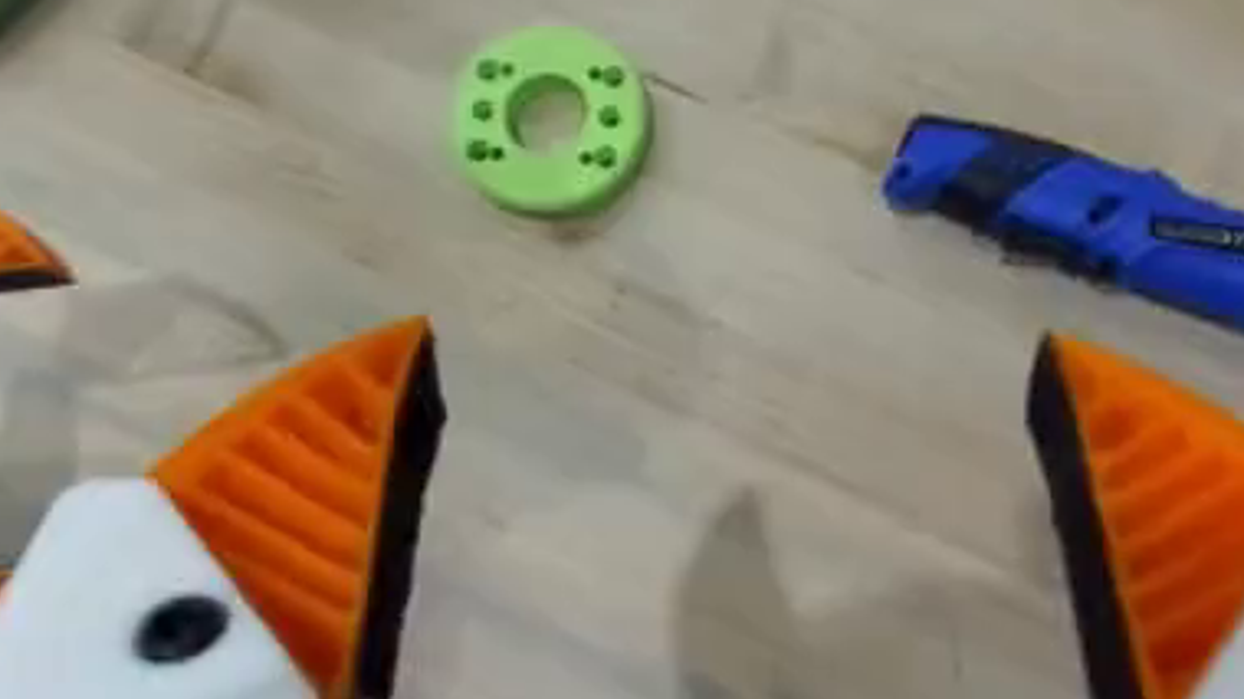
A gripper closing on the green disc seen at (559, 182) needs an opening of about 3.4 inches.
The camera sees the green disc seen at (559, 182) at a depth of 20.8 inches.
